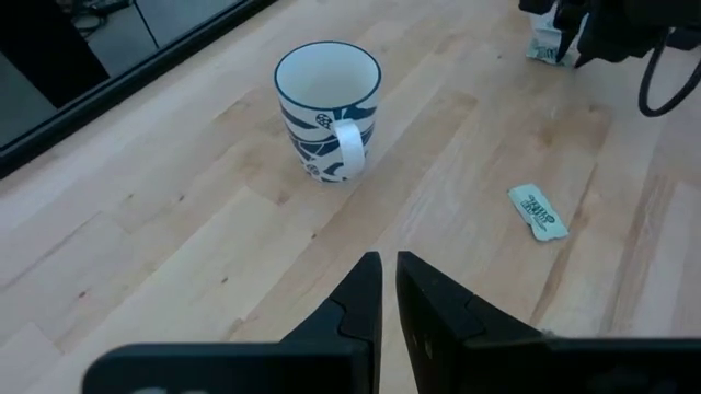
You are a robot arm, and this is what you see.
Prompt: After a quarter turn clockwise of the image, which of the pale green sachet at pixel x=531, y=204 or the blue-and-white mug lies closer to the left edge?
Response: The pale green sachet

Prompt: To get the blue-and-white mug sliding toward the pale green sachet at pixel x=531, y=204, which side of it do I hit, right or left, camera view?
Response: Left

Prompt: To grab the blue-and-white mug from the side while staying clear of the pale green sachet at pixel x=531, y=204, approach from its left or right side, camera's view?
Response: Left

